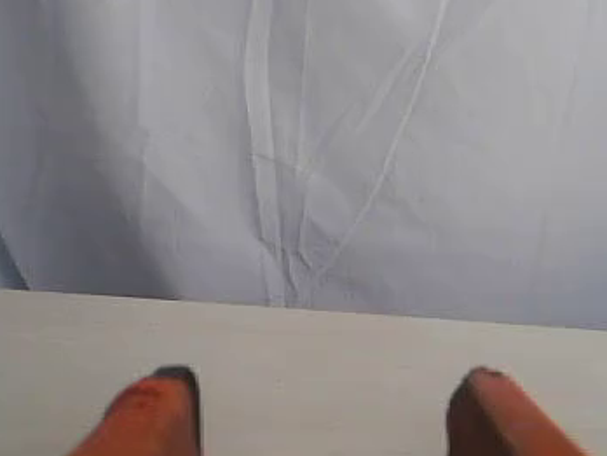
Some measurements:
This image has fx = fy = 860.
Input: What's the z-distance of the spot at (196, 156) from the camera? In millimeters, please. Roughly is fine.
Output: I'd estimate 755 mm.
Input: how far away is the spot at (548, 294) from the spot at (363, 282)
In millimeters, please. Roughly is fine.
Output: Around 184 mm, point to point.
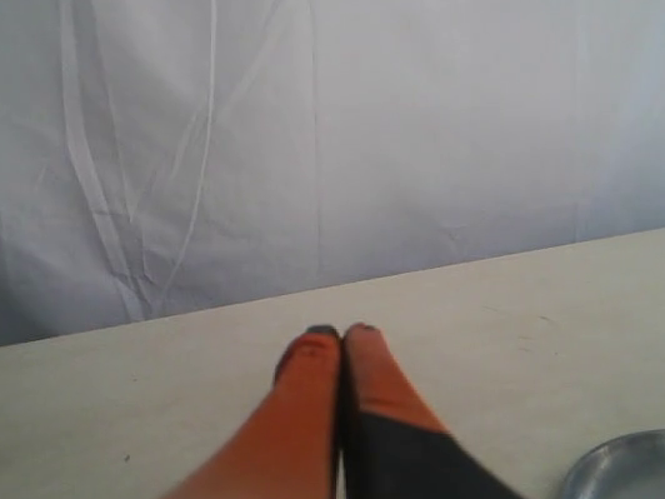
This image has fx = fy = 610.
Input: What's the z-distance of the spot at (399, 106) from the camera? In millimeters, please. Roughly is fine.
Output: I'd estimate 822 mm.
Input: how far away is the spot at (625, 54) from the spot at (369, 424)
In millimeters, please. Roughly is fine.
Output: Around 998 mm, point to point.
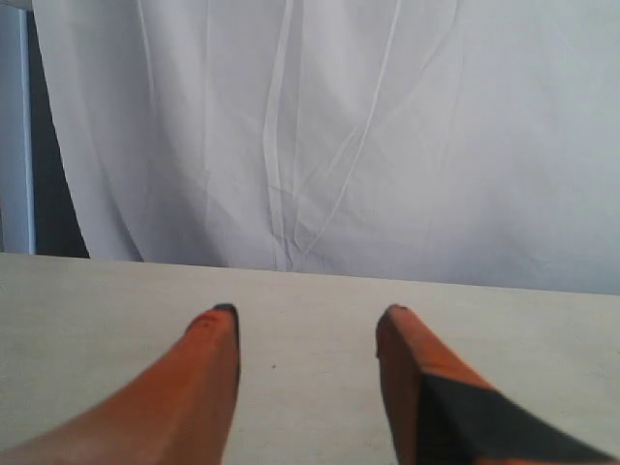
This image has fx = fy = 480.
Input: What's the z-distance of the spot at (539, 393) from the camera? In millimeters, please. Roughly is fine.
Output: I'd estimate 510 mm.
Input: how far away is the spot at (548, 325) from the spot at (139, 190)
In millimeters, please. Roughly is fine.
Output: Around 633 mm, point to point.
